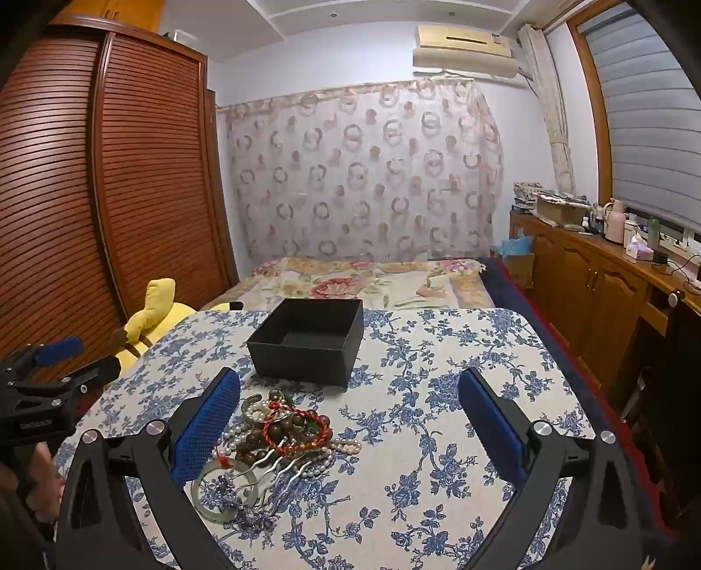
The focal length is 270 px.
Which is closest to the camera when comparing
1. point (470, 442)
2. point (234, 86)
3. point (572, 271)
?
point (470, 442)

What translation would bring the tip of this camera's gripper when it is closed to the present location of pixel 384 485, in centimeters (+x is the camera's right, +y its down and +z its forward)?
(3.0, 13.0, 6.4)

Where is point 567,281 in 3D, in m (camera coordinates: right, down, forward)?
(1.281, -0.085, 1.204)

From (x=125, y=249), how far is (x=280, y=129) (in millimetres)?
1720

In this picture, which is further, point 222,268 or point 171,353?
point 222,268

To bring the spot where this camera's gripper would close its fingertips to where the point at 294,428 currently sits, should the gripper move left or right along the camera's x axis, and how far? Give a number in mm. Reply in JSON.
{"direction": "left", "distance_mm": 57}

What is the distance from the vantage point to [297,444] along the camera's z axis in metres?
0.230

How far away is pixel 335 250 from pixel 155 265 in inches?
61.93

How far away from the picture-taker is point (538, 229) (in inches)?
59.75

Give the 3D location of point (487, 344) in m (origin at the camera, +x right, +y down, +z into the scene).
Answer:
(0.203, 0.071, 0.355)

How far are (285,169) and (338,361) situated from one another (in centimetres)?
215.5

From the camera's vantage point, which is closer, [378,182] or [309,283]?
[309,283]

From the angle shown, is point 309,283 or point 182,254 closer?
point 182,254

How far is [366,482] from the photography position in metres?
0.198

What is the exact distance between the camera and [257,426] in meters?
0.250

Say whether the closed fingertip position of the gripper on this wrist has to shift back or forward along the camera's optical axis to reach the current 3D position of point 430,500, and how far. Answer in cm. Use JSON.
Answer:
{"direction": "forward", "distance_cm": 4.3}

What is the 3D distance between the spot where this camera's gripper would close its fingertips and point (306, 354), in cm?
18.5

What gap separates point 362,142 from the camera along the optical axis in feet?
6.255

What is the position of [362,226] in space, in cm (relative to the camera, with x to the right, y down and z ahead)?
(11.2, -56.8, 218.5)

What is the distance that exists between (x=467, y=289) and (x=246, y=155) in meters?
2.066

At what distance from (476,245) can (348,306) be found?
2.036 meters

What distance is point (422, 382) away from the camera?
0.310 meters

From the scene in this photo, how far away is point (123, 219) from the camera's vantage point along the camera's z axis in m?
0.709

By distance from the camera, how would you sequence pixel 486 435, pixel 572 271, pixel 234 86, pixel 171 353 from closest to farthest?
pixel 486 435 < pixel 171 353 < pixel 572 271 < pixel 234 86

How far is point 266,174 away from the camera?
6.846ft

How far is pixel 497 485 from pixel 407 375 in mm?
179

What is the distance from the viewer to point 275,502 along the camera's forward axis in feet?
0.591
